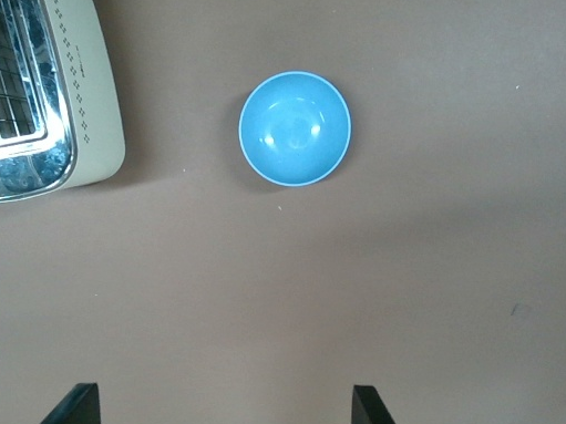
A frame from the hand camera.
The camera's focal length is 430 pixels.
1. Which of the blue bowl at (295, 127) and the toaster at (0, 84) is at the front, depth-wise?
toaster
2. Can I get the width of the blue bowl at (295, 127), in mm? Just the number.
138
